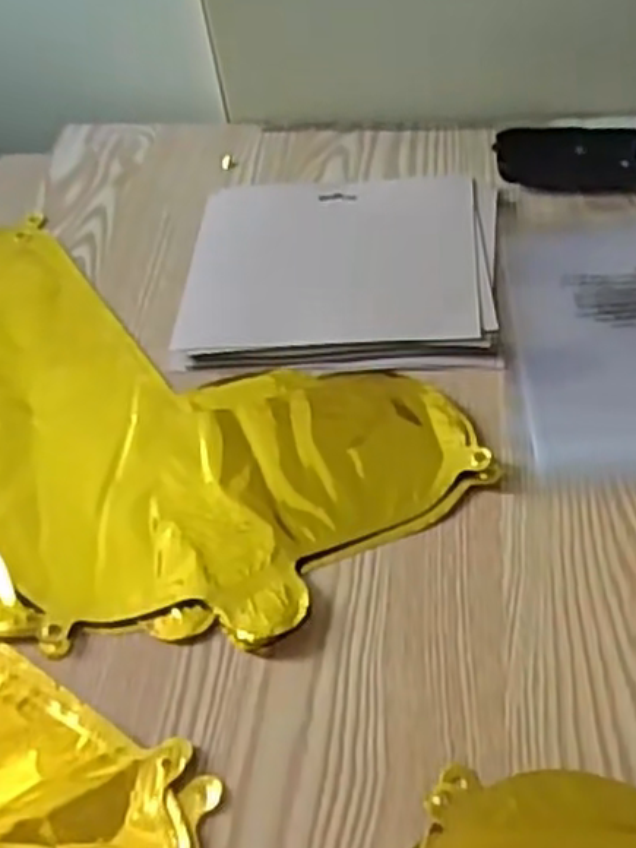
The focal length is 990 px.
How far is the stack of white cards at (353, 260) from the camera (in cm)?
66.1
